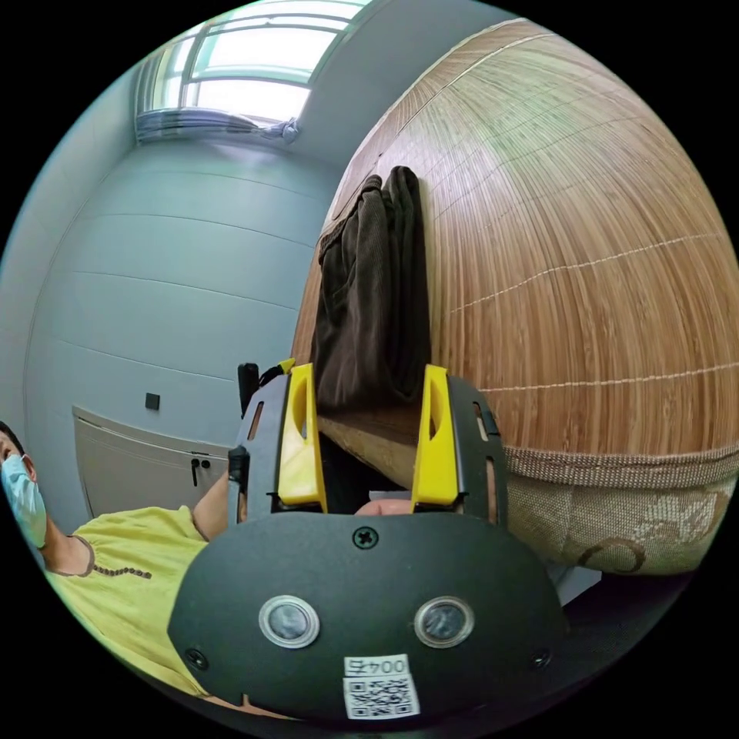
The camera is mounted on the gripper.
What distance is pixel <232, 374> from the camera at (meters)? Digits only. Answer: 1.197
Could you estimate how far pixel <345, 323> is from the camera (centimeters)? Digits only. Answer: 29.0
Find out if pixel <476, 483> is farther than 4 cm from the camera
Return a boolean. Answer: true
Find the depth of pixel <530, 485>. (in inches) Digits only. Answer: 3.6
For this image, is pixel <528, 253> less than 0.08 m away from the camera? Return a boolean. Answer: false
